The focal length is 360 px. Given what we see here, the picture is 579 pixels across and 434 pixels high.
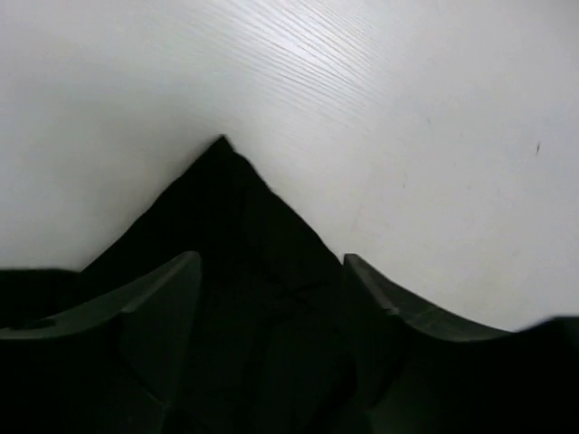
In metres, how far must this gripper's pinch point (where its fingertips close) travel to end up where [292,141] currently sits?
0.164

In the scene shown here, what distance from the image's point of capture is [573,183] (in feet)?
1.193

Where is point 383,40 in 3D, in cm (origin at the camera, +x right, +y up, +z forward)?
(7.7, 13.9, 27.1)

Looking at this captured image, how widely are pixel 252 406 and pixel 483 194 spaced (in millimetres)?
321

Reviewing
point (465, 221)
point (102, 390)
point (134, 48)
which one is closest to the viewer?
point (102, 390)

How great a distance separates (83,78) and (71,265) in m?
0.153

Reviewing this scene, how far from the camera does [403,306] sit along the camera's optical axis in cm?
8.7

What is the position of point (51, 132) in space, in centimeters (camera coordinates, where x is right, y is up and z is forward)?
(-16.8, 6.4, 25.6)

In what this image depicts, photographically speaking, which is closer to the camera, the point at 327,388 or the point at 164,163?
the point at 164,163

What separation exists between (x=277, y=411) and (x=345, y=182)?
0.257m

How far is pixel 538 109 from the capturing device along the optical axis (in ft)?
1.053

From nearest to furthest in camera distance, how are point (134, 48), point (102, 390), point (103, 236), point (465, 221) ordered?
point (102, 390), point (134, 48), point (103, 236), point (465, 221)

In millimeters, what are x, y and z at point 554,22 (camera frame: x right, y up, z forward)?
(224, 164, 290)

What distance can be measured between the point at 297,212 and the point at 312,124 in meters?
0.077

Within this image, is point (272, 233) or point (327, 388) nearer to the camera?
point (272, 233)

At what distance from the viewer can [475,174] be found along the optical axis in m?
0.337

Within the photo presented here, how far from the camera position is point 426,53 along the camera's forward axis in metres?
0.282

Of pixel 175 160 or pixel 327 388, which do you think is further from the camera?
pixel 327 388

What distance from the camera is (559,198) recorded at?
0.368 m

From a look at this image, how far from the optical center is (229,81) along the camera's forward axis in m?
0.264

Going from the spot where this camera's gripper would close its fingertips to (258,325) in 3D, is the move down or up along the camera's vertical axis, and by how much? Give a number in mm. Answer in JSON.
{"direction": "down", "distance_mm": 82}

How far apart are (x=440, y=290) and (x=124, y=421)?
14.66 inches

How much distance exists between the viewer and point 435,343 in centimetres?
5.7

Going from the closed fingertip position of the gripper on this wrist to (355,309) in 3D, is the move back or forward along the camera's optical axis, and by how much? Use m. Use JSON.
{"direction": "back", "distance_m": 0.027}

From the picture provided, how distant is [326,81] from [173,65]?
0.115 meters

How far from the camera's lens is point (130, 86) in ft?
0.830

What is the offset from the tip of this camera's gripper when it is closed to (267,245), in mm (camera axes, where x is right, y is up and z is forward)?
(-8, -5, 156)
